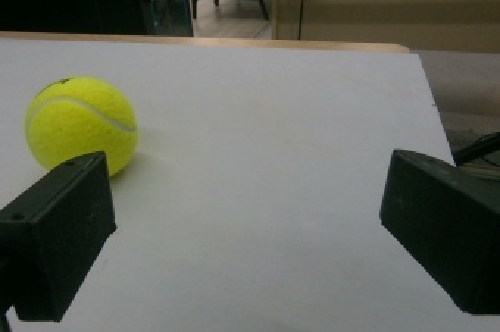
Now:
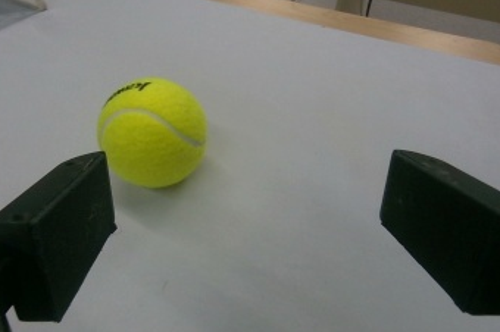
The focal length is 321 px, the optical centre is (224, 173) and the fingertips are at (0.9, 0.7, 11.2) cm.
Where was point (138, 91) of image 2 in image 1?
[61, 84]
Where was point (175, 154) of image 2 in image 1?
[103, 136]
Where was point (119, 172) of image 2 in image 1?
[49, 162]
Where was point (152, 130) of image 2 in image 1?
[75, 113]
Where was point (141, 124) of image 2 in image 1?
[65, 109]
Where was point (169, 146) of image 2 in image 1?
[95, 128]
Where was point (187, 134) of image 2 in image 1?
[113, 117]
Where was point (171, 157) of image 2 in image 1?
[99, 140]
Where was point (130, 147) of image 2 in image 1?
[56, 133]
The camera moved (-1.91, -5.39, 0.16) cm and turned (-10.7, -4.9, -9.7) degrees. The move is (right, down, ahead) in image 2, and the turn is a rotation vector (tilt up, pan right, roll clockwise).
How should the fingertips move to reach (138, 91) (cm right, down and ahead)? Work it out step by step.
In image 1: (61, 84)
Lens distortion: small
Without the rotation = (61, 84) rotated by (10.7, 4.9, 9.7) degrees = (106, -6)
Shift in y = -6 - 91 = -97 px
Pixels from centre = -6 - 173 = -179 px
Depth = (focal length * move down - pixels from centre * move ahead) / shift = (321 * (-5.39) - (-179) * 0.16) / (-97) = (-1730.19 - (-28.64)) / (-97) = -1701.55 / (-97) = 17.5 cm
Right of the camera = (x - centre x) * depth / focal length = (138 - 224) * 17.5 / 321 = -4.7 cm
Down from the camera = (y - centre y) * depth / focal length = (91 - 173) * 17.5 / 321 = -4.5 cm
Offset = (right, down, depth) - fingertips = (-4.7, -4.5, 17.5) - (0.9, 0.7, 11.2) = (-5.6, -5.2, 6.3) cm
Between the fingers? no
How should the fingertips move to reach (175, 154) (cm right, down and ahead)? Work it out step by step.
In image 1: (103, 136)
Lens distortion: small
Without the rotation = (103, 136) rotated by (10.7, 4.9, 9.7) degrees = (142, 57)
Shift in y = 57 - 154 = -97 px
Pixels from centre = 57 - 173 = -116 px
Depth = (focal length * move down - pixels from centre * move ahead) / shift = (321 * (-5.39) - (-116) * 0.16) / (-97) = (-1730.19 - (-18.56)) / (-97) = -1711.63 / (-97) = 17.6 cm
Right of the camera = (x - centre x) * depth / focal length = (175 - 224) * 17.6 / 321 = -2.7 cm
Down from the camera = (y - centre y) * depth / focal length = (154 - 173) * 17.6 / 321 = -1.0 cm
Offset = (right, down, depth) - fingertips = (-2.7, -1.0, 17.6) - (0.9, 0.7, 11.2) = (-3.6, -1.7, 6.4) cm
Between the fingers? no
